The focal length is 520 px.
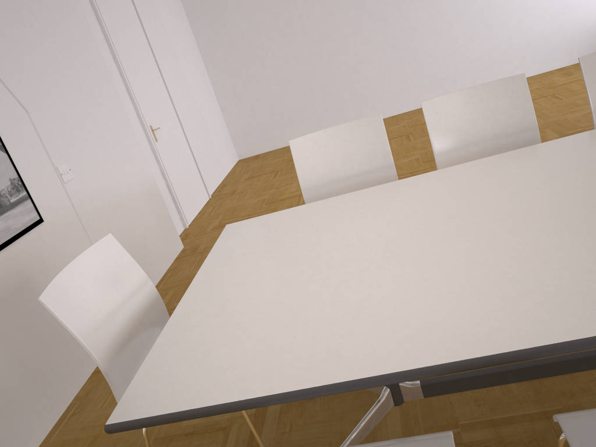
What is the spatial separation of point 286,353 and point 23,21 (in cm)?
292

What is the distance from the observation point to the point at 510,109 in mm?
2367

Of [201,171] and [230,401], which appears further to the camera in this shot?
[201,171]

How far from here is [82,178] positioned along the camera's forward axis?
10.9 ft

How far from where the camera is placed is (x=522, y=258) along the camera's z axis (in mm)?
1307

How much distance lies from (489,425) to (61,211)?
2.52 meters

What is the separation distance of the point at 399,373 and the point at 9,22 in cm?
307

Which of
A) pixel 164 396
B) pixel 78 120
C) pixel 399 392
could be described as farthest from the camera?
pixel 78 120

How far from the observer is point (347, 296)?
1402mm

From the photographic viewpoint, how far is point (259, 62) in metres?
6.73

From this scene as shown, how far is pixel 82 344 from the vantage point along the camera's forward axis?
1.57 meters

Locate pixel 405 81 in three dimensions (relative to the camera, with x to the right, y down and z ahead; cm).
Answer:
(138, -168, 662)

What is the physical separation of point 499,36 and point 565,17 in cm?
76

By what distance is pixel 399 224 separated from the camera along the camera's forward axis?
1.73 meters

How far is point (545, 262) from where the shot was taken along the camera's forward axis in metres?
1.26

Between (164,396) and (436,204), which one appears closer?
(164,396)

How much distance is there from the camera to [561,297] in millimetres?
1117

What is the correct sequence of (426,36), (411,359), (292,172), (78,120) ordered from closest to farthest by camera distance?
(411,359)
(78,120)
(292,172)
(426,36)

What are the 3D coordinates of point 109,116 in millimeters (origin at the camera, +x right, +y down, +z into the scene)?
(-1402, -717, 3830)

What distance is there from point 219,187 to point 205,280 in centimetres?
439

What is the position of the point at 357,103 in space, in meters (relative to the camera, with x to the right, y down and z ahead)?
(0.78, -1.44, 6.79)

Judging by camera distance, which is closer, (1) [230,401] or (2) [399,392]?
(1) [230,401]

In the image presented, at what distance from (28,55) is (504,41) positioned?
5374 mm
